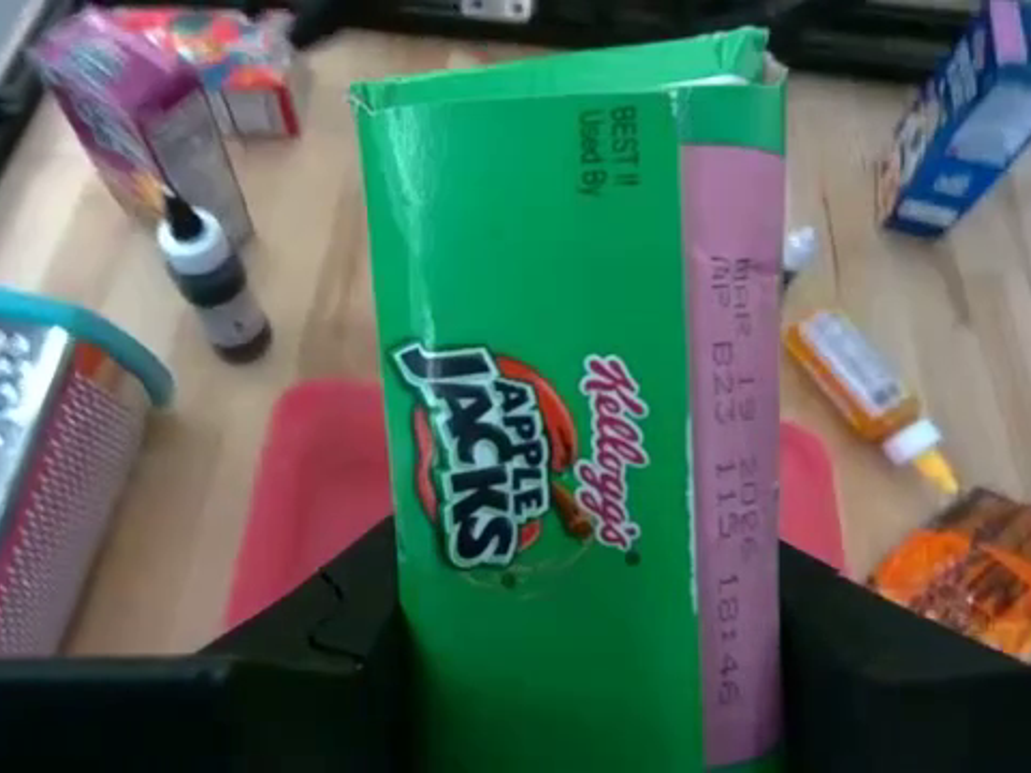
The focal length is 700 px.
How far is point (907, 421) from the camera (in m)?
0.368
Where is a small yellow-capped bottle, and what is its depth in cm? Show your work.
Position in the image: (834, 353)
Endpoints: (806, 318), (953, 495)
Size in the image = sqrt((953 - 806)**2 + (495 - 318)**2) = 230 px
Actual size ~ 12.0 cm
Depth = focal length * actual size / size in the image = 700 * 12.0 / 230 = 36.5 cm
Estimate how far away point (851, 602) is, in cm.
6.8
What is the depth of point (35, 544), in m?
0.274
